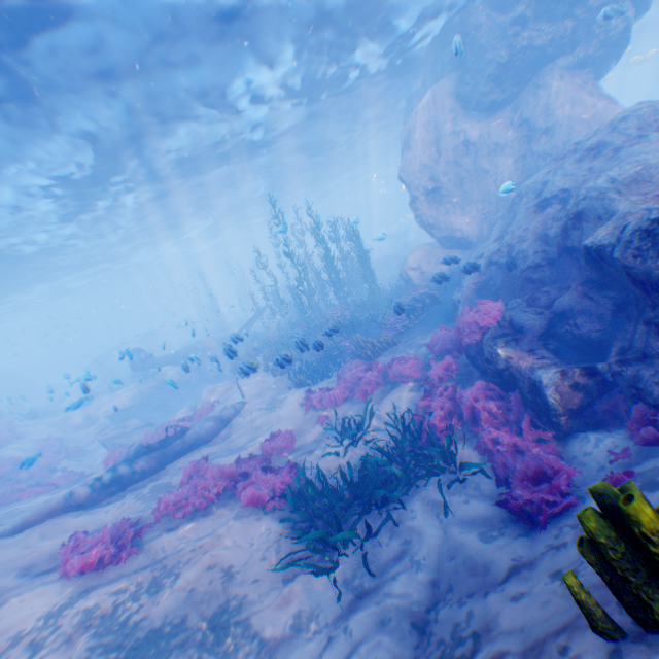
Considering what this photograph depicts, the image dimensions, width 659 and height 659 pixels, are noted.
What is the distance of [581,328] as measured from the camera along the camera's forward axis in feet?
22.3

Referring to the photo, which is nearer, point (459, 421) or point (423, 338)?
point (459, 421)

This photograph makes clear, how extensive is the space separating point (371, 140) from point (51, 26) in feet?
85.3

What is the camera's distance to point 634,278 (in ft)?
16.4

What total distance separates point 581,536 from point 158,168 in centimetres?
2307

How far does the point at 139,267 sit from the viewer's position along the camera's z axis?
160 ft

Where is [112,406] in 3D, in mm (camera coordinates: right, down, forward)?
(-15335, 5427, 23312)

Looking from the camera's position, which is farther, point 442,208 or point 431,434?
point 442,208

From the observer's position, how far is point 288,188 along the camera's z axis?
36.4 m

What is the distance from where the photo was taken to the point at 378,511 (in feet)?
20.8

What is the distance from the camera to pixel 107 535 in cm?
661

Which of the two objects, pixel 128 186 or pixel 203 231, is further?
pixel 203 231

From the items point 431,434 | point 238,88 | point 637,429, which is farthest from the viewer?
point 238,88

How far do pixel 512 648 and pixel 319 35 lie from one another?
17677 millimetres

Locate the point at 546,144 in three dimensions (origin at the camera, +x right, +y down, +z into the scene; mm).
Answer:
(9235, -7875, 14039)

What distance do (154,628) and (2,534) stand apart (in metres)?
5.72

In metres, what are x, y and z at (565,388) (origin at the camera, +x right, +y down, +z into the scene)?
(4.15, 1.04, 5.79)

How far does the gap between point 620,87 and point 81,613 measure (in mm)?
86705

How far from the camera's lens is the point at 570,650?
2.18 m

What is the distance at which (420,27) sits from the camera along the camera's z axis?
1514cm

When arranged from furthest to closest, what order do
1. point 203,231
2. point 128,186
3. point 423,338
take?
1. point 203,231
2. point 128,186
3. point 423,338

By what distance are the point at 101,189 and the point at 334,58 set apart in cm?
1458

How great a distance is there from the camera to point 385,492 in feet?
20.1
